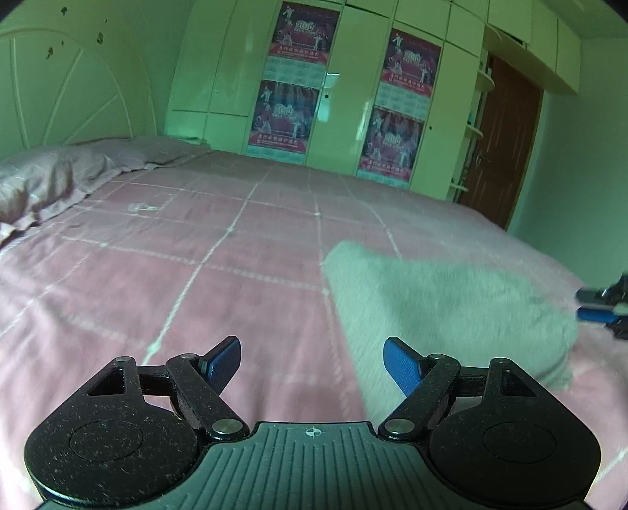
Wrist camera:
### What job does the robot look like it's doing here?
Probably handling or folding a cloth

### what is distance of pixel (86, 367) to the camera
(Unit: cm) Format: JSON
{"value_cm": 15.6}

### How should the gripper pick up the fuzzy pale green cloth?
Pinch a raised fold gently and lift slowly so it doesn't drag the sheet along.

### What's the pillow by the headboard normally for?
Resting your head while sleeping

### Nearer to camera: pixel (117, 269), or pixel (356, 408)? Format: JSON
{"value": "pixel (356, 408)"}

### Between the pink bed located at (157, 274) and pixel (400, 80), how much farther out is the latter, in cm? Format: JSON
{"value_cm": 133.6}

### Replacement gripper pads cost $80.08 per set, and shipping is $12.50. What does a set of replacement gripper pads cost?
A set of replacement gripper pads costs $80.08.

